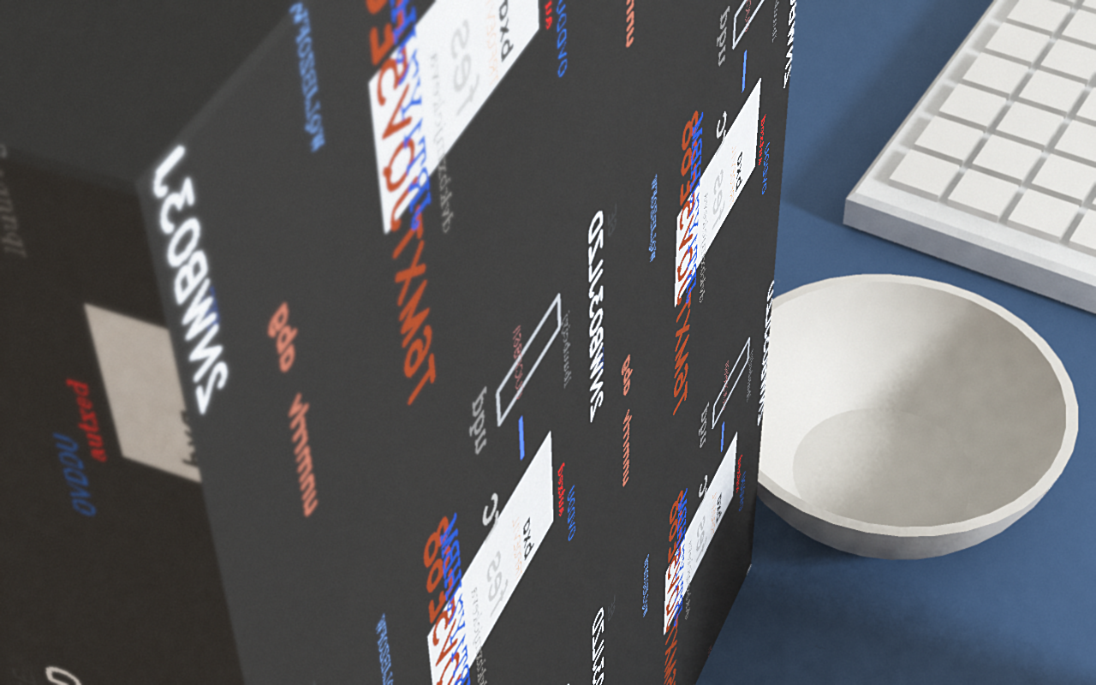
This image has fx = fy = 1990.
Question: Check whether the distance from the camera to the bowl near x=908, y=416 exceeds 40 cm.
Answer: yes

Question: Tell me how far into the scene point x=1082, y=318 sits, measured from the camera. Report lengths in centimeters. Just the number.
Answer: 58.2

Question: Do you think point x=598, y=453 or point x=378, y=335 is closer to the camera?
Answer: point x=378, y=335

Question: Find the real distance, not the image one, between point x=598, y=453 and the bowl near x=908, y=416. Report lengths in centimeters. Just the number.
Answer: 21.9

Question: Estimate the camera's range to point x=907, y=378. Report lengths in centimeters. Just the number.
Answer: 55.2

